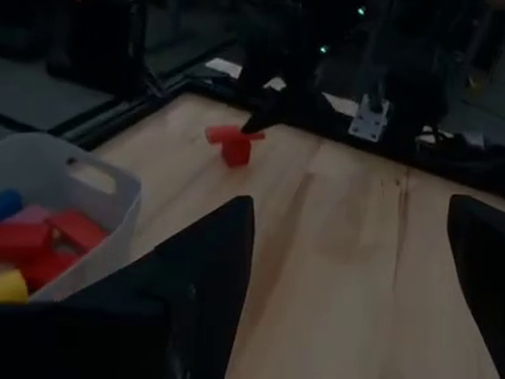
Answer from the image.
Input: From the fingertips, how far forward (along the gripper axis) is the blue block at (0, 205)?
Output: 0.235m
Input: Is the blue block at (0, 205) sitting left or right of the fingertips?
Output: left
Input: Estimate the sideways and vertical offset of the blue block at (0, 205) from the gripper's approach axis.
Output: left 0.287m, down 0.123m
